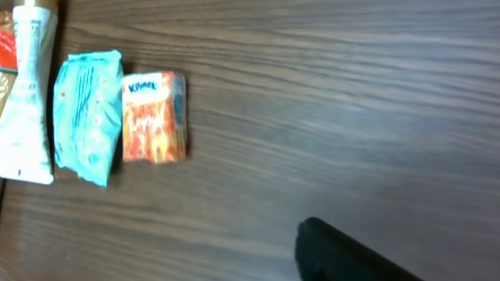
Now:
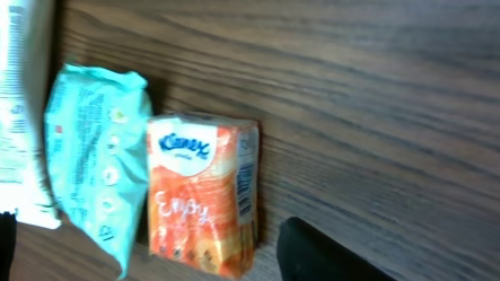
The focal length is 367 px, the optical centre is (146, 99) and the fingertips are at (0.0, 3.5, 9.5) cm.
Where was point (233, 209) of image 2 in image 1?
[172, 118]
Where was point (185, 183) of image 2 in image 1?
[145, 107]
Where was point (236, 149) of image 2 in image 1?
[172, 83]
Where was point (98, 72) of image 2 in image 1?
[90, 56]
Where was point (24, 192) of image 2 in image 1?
[29, 152]
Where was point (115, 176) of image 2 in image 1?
[100, 120]
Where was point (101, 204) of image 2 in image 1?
[89, 140]
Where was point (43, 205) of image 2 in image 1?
[42, 163]
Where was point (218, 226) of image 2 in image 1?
[164, 128]
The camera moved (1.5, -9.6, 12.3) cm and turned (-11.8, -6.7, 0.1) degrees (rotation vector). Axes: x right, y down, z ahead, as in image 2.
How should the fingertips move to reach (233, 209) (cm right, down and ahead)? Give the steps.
In image 1: (172, 118)
Lens distortion: small
Corrected for the turn = (172, 118) rotated by (11.8, 6.7, -0.1) degrees = (216, 41)
Parallax in y = 41 - 209 = -168 px
Pixels from centre = 41 - 99 = -58 px
Depth = (focal length × move down - pixels from centre × move ahead) / parallax = (367 × (-9.6) - (-58) × 12.3) / (-168) = (-3523.2 - (-713.4)) / (-168) = -2809.8 / (-168) = 16.7 cm
Right of the camera = (x - centre x) × depth / focal length = (233 - 146) × 16.7 / 367 = 4.0 cm
Down from the camera = (y - centre y) × depth / focal length = (209 - 99) × 16.7 / 367 = 5.0 cm
Offset = (right, down, depth) - fingertips = (4.0, 5.0, 16.7) - (0.0, 3.5, 9.5) = (4.0, 1.5, 7.2) cm
If I closed now, would that point be between the fingertips? no
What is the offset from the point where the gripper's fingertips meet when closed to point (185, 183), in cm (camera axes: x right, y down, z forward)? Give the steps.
In image 1: (145, 107)
Lens distortion: small
Corrected for the turn = (145, 107) rotated by (11.8, 6.7, -0.1) degrees = (189, 30)
Parallax in y = 30 - 183 = -153 px
Pixels from centre = 30 - 99 = -69 px
Depth = (focal length × move down - pixels from centre × move ahead) / parallax = (367 × (-9.6) - (-69) × 12.3) / (-153) = (-3523.2 - (-848.7)) / (-153) = -2674.5 / (-153) = 17.5 cm
Right of the camera = (x - centre x) × depth / focal length = (185 - 146) × 17.5 / 367 = 1.9 cm
Down from the camera = (y - centre y) × depth / focal length = (183 - 99) × 17.5 / 367 = 4.0 cm
Offset = (right, down, depth) - fingertips = (1.9, 4.0, 17.5) - (0.0, 3.5, 9.5) = (1.9, 0.5, 8.0) cm
If I closed now, would that point be between the fingertips? no
